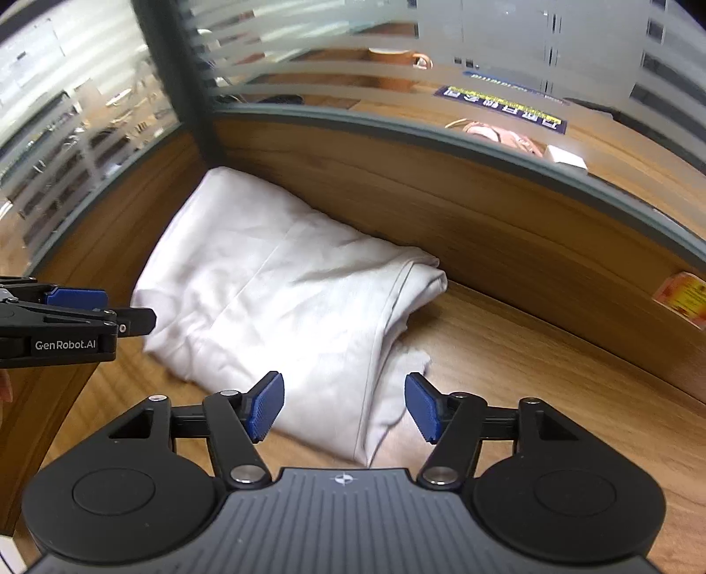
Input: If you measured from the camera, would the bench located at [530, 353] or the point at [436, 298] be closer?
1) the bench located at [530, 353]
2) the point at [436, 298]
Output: 1
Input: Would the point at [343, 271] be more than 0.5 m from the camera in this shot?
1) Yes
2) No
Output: 2
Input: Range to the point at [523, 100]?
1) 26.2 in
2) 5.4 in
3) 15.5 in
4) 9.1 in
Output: 2
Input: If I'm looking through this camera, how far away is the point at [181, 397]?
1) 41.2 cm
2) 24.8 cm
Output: 2
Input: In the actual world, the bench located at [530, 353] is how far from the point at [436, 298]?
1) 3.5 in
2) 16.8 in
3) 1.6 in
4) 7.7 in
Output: 1
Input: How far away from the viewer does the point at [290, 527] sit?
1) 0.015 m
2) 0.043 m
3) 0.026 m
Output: 2
